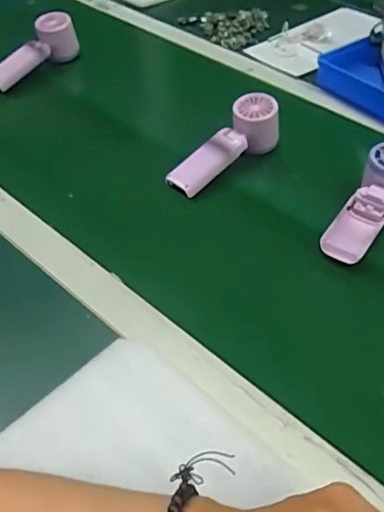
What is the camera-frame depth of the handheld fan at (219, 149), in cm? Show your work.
Edges: (276, 100), (186, 197)
Actual size across the view ≈ 15.9 cm
Size in the image = sqrt((276 - 186)^2 + (197 - 100)^2) = 132 px
Focal length ≈ 520 px
Depth = focal length * actual size / size in the image = 520 * 15.9 / 132 = 62.6 cm
